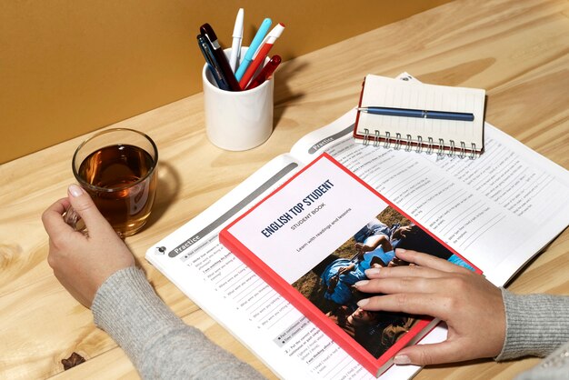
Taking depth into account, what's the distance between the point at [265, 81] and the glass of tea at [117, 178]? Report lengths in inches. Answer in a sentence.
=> The distance from the point at [265, 81] to the glass of tea at [117, 178] is 7.5 inches.
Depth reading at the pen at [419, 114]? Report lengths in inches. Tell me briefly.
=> The pen at [419, 114] sits 45.8 inches from the camera.
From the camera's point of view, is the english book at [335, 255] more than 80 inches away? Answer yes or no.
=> no
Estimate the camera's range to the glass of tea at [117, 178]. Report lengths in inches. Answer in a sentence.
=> As far as I can tell, the glass of tea at [117, 178] is 41.9 inches from the camera.
